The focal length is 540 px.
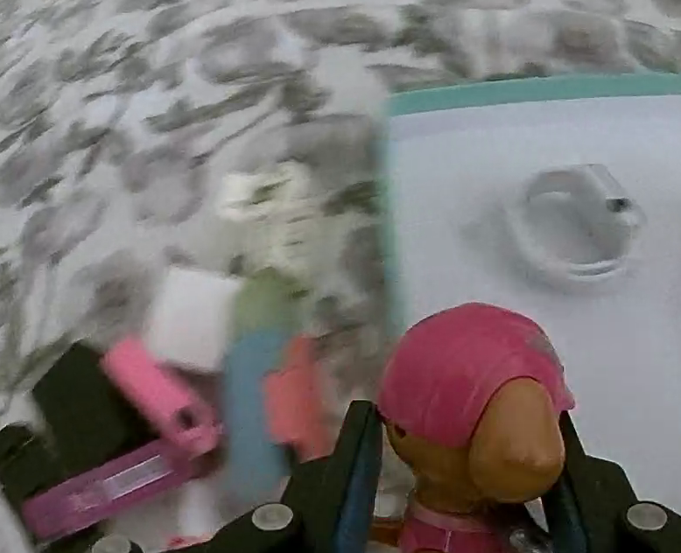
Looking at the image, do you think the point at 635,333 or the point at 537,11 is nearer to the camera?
the point at 635,333

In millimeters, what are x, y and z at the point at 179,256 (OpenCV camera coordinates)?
(-83, -10, 267)

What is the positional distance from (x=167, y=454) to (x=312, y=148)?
6.58 inches

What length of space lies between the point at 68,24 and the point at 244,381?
1.336 feet

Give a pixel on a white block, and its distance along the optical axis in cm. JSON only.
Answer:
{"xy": [188, 318], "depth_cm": 21.7}

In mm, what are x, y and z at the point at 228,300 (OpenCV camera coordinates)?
(-47, 10, 221)

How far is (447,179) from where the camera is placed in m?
0.25

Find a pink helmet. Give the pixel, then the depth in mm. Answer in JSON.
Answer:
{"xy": [469, 362], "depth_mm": 96}

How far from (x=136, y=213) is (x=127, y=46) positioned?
0.554 feet

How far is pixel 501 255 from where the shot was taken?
0.23 meters

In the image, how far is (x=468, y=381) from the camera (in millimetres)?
94

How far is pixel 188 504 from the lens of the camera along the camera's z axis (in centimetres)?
20.4

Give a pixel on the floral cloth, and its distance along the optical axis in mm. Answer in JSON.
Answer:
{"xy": [103, 71], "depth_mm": 356}

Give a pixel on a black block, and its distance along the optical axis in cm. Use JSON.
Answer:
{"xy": [79, 405], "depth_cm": 21.1}

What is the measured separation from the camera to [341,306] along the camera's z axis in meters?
0.24

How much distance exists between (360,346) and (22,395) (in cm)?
18.9

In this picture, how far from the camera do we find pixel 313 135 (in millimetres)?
283

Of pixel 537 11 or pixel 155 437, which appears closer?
pixel 155 437

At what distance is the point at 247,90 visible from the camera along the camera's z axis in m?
0.31

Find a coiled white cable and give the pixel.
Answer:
[577, 233]

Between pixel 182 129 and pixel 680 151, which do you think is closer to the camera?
pixel 680 151

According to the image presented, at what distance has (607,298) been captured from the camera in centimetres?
20.8
